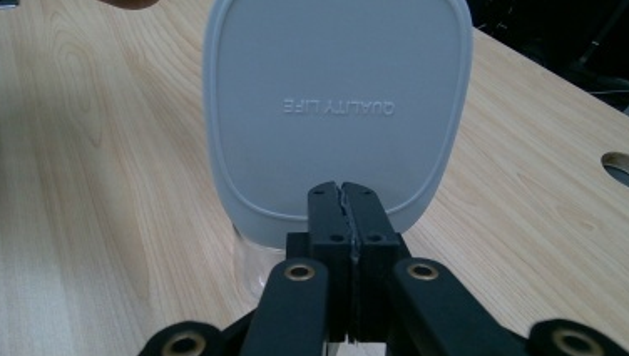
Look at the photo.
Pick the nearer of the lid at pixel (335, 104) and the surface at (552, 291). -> lid at pixel (335, 104)
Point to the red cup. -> No red cup in this image
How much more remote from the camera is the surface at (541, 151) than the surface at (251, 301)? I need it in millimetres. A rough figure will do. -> 123
